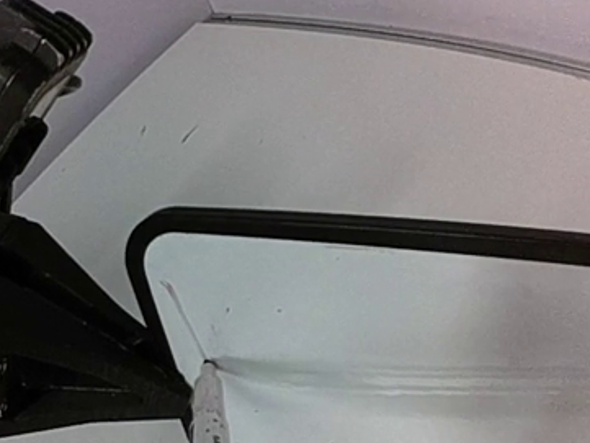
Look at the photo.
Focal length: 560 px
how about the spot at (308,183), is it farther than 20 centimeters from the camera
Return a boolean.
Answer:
True
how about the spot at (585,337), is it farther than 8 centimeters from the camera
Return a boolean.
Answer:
True
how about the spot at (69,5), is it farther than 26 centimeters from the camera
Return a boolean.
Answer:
True
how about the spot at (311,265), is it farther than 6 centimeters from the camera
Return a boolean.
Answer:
True
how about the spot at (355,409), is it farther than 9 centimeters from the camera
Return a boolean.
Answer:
True
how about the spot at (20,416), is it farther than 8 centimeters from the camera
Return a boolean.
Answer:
True
